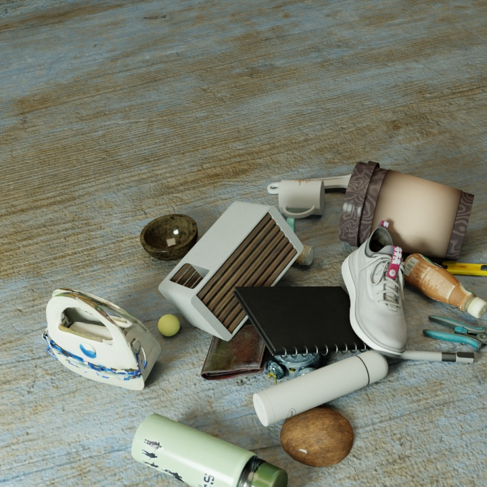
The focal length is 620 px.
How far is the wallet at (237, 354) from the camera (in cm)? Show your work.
Edges: (207, 352), (266, 352)
Actual span: about 10.2 cm
Span in pixels = 266 - 207 = 59 px
Depth = focal length * actual span / span in pixels = 620 * 10.2 / 59 = 107.2 cm
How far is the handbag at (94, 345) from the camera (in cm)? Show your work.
Edges: (46, 306), (157, 360)
Actual span: about 20.6 cm
Span in pixels = sqrt((157 - 46)^2 + (360 - 306)^2) = 123 px
Depth = focal length * actual span / span in pixels = 620 * 20.6 / 123 = 103.8 cm
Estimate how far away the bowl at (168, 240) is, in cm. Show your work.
Edges: (140, 236), (197, 236)
Actual span: about 12.1 cm
Span in pixels = 197 - 140 = 57 px
Depth = focal length * actual span / span in pixels = 620 * 12.1 / 57 = 131.6 cm
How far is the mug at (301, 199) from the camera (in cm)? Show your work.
Edges: (278, 199), (324, 199)
Actual span: about 10.0 cm
Span in pixels = 324 - 278 = 46 px
Depth = focal length * actual span / span in pixels = 620 * 10.0 / 46 = 134.8 cm
